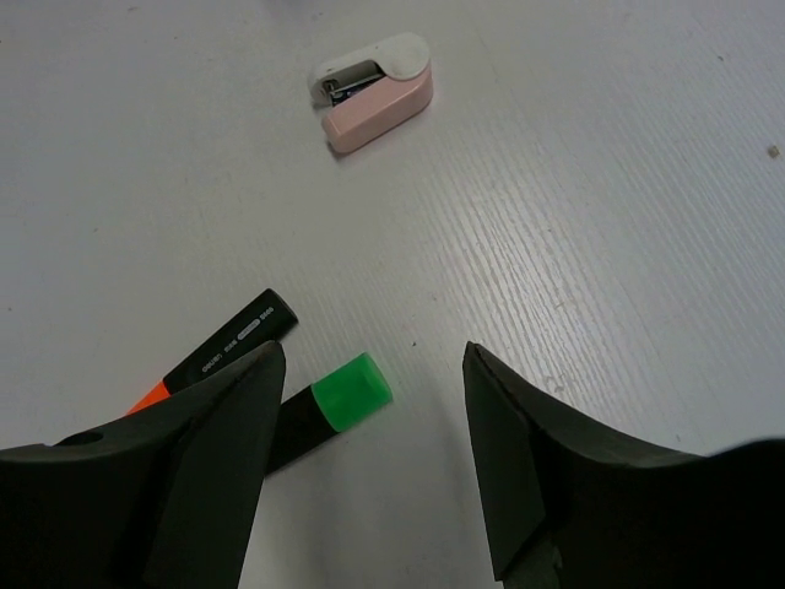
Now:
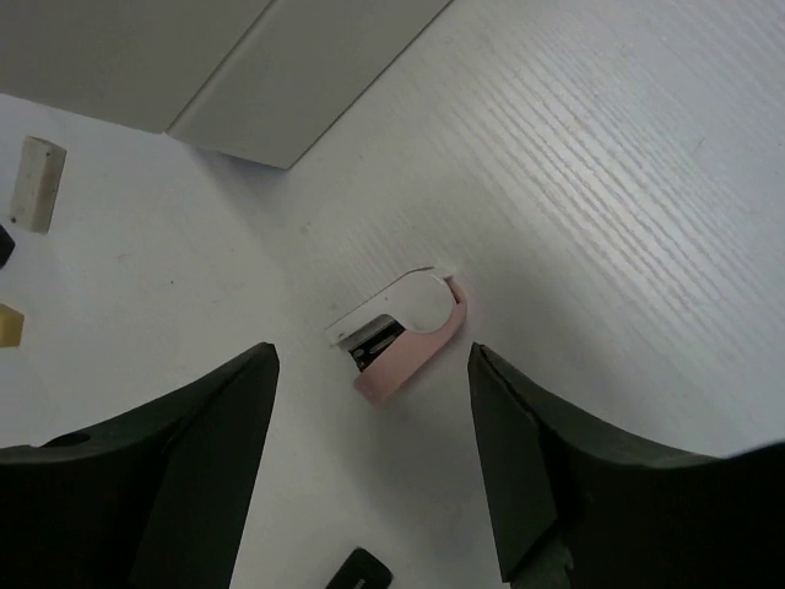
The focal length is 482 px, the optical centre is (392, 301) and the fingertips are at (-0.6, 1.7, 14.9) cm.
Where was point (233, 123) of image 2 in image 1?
out of view
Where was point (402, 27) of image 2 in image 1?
out of view
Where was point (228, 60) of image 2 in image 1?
out of view
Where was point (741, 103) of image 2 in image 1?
out of view
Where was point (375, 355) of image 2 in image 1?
[350, 95]
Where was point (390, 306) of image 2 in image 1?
[378, 53]
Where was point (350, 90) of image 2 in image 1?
out of view
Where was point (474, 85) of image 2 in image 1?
out of view
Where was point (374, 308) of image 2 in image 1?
[364, 54]
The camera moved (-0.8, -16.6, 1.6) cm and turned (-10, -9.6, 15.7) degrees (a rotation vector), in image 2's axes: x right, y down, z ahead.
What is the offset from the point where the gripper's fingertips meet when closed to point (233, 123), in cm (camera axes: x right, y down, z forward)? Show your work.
In image 1: out of view, so can't triangulate
Depth ≈ 18.0 cm
Right of the camera = (x − centre x) × depth ÷ focal length = (233 − 392) × 18.0 ÷ 482 = -5.9 cm
Down from the camera = (y − centre y) × depth ÷ focal length = (123 − 301) × 18.0 ÷ 482 = -6.6 cm
Offset = (right, down, depth) − fingertips = (-5.9, -6.6, 18.0) − (-0.6, 1.7, 14.9) = (-5.3, -8.3, 3.1) cm
Between the fingers? no
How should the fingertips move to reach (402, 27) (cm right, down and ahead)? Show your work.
In image 1: out of view, so can't triangulate
Depth ≈ 19.7 cm
Right of the camera = (x − centre x) × depth ÷ focal length = (402 − 392) × 19.7 ÷ 482 = 0.4 cm
Down from the camera = (y − centre y) × depth ÷ focal length = (27 − 301) × 19.7 ÷ 482 = -11.2 cm
Offset = (right, down, depth) − fingertips = (0.4, -11.2, 19.7) − (-0.6, 1.7, 14.9) = (1.0, -12.9, 4.8) cm
Between the fingers? no
